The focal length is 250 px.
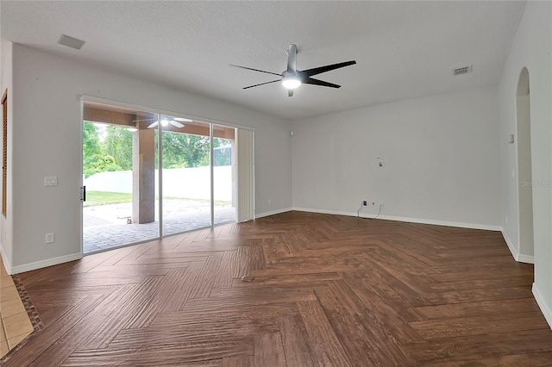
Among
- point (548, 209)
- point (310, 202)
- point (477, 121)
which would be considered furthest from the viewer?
point (310, 202)

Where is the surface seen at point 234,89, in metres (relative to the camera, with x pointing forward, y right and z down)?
(4.52, -0.76, -1.73)

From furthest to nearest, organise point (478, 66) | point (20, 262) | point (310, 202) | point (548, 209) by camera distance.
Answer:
1. point (310, 202)
2. point (478, 66)
3. point (20, 262)
4. point (548, 209)

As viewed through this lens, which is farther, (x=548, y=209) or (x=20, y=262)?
(x=20, y=262)

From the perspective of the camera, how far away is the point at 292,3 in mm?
2244

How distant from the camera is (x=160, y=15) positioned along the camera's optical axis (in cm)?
242

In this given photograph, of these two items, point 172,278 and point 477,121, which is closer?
point 172,278

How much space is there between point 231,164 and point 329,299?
13.3ft

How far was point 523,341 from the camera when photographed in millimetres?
1646

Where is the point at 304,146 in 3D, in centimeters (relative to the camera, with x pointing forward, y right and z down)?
(711, 81, -105)

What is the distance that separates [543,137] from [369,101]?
12.4 feet

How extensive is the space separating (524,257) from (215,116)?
532 cm

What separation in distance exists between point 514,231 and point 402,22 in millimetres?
3071

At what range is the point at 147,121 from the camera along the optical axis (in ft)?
13.9

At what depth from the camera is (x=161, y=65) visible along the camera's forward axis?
3.52m

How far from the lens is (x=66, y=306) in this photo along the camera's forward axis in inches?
84.9

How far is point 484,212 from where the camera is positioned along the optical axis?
467 centimetres

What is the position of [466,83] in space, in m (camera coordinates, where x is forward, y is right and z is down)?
(4.43, 3.41, -1.79)

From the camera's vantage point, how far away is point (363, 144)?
6.05 meters

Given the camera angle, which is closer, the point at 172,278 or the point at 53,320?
the point at 53,320

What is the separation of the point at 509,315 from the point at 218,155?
4891mm

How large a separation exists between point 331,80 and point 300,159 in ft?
10.5

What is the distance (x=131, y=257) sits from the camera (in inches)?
134
